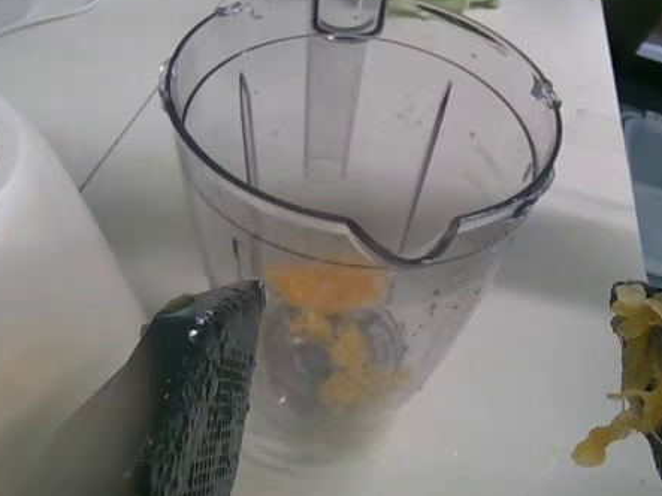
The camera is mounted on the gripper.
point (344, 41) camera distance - 23 centimeters
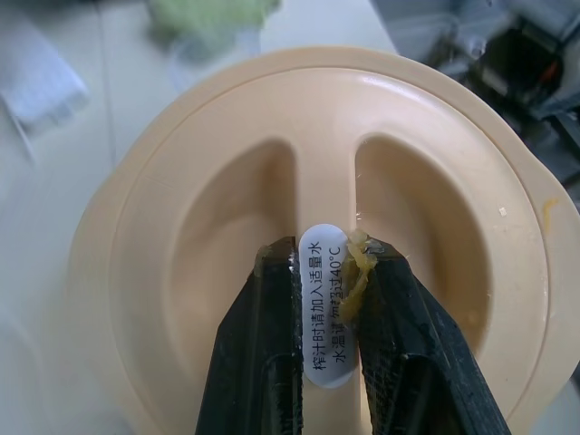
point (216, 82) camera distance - 11 centimeters
